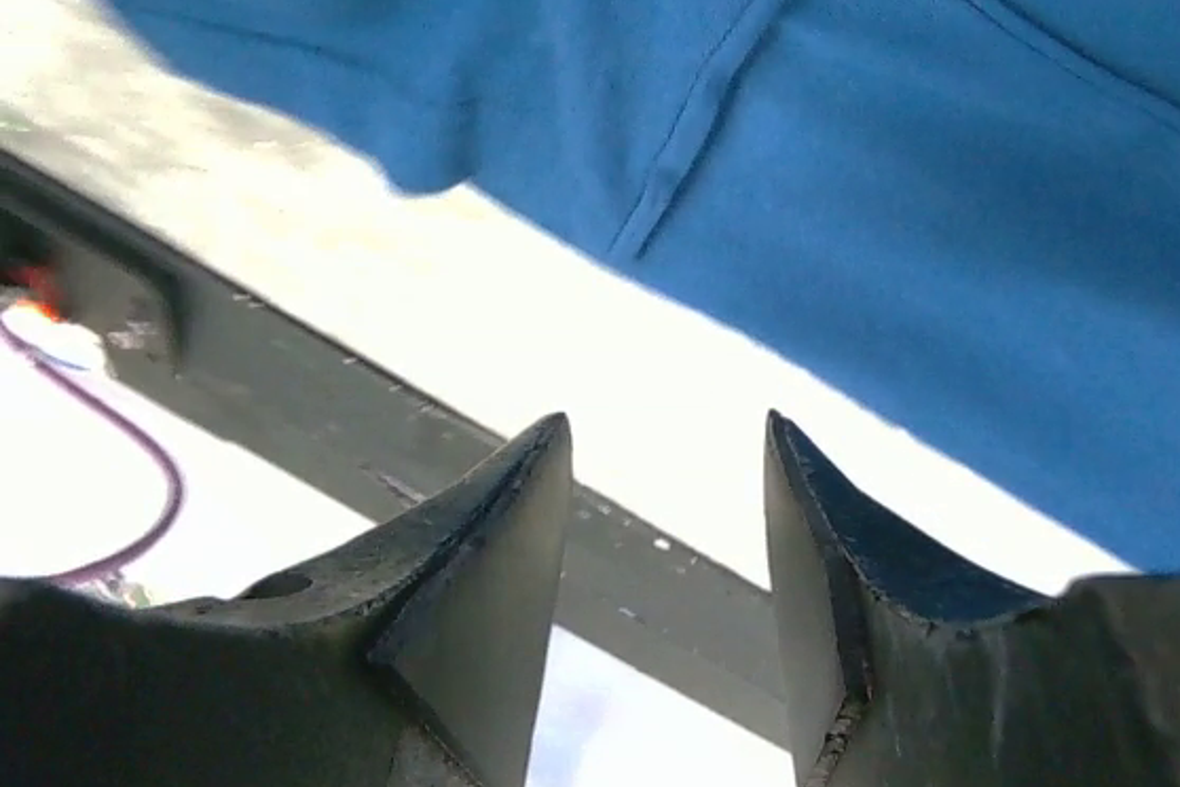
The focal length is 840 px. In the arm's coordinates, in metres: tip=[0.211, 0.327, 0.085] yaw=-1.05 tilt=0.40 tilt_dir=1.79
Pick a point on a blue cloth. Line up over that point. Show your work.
Blue cloth: pixel (969, 113)
Where the gripper would land: (773, 239)
Gap right in the image: about 0.035 m
Gap up in the image: about 0.040 m
Image right, in the arm's axes = (cos(yaw), sin(yaw)) = (cos(-1.05), sin(-1.05)) = (0.498, -0.867)
Image up, in the arm's axes = (-sin(yaw), cos(yaw)) = (0.867, 0.498)
Move = gap right * image right + gap up * image up = 0.035 * (0.498, -0.867) + 0.040 * (0.867, 0.498) = (0.052, -0.010) m
Goal = tip + move = (0.211, 0.327) + (0.052, -0.010) = (0.263, 0.317) m
Length of the move = sqrt(0.052^2 + (-0.010)^2) = 0.053 m
Lined up already (within 0.02 m)? 0.053 >= 0.02, so no
